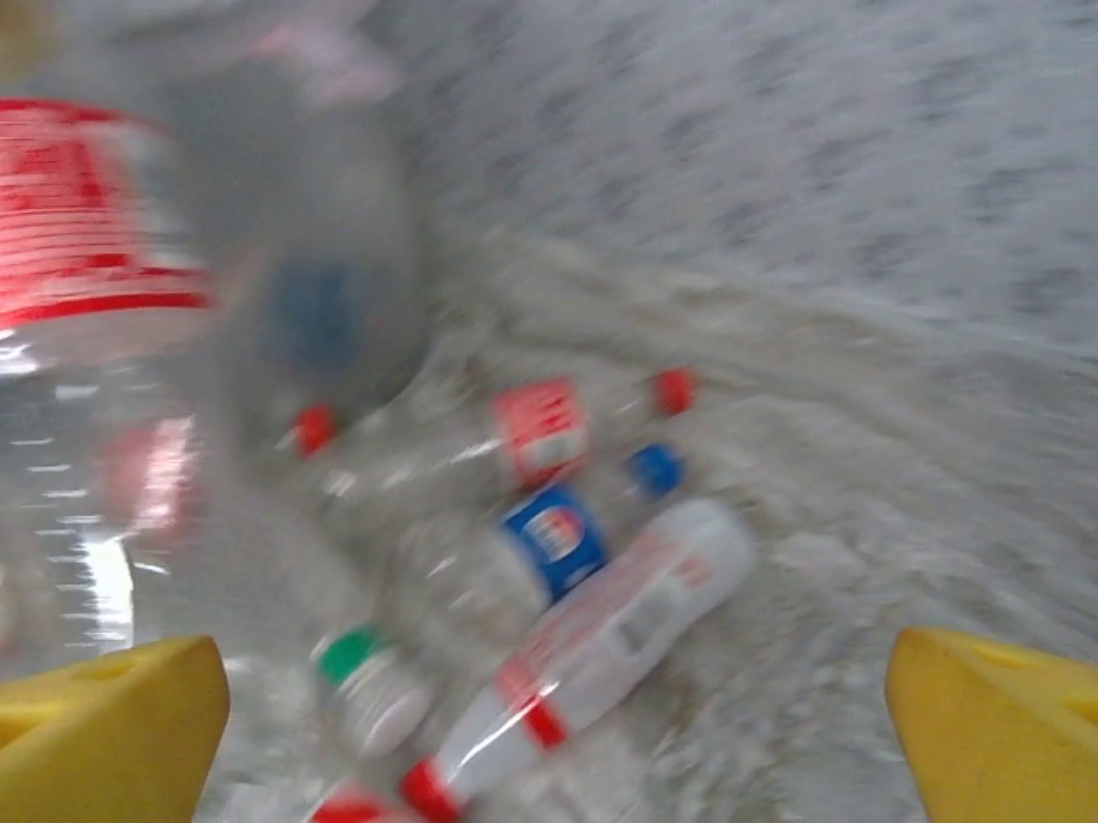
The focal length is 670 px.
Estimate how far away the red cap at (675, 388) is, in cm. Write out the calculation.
Real span ≈ 3.0 cm
Edges: (675, 369), (675, 414)
Apparent span = 414 − 369 = 45 px
Distance = focal length × real span ÷ apparent span = 670 × 3.0 ÷ 45 = 44.7 cm
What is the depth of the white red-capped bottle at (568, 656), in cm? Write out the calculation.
Real span ≈ 5.2 cm
Edges: (538, 624), (615, 705)
Apparent span = √((615 − 538)² + (705 − 624)²) = 112 px
Distance = focal length × real span ÷ apparent span = 670 × 5.2 ÷ 112 = 31.1 cm
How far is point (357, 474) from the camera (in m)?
0.450
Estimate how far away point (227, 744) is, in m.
0.340
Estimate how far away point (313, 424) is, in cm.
43.2
